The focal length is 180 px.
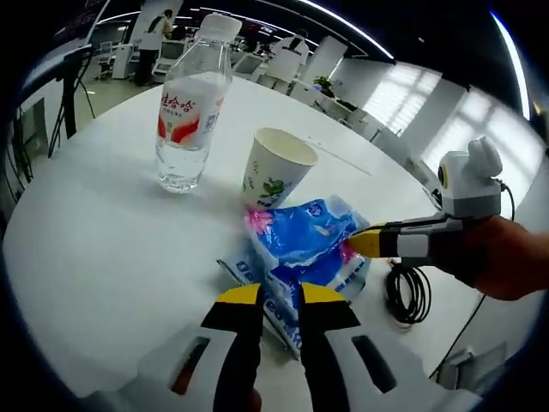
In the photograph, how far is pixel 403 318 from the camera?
17.9 centimetres

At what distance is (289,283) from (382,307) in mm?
162

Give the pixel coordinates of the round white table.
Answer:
[103, 223]

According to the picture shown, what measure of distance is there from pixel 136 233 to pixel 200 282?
0.247 feet

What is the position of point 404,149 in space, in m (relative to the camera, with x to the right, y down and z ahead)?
(1.334, -0.597, 1.557)

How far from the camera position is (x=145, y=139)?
205 millimetres

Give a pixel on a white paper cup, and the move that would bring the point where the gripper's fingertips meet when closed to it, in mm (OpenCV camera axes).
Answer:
(276, 172), offset (-1, -81, 43)

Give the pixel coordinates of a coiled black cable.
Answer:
(407, 292)

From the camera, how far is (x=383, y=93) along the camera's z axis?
10.596 feet

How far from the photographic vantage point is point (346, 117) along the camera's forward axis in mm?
3116

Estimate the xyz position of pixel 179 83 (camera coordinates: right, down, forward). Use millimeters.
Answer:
(-75, -90, 97)

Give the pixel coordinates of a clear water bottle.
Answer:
(185, 112)

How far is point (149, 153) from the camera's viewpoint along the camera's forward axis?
194 mm

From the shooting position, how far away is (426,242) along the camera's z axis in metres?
0.119

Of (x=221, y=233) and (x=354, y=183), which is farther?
(x=354, y=183)

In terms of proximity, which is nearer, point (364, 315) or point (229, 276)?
point (229, 276)

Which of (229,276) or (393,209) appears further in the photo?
(393,209)

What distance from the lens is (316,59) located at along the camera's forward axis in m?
4.334

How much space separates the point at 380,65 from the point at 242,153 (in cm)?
570.6

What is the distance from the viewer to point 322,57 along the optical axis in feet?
14.044

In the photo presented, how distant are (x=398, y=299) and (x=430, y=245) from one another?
128 millimetres
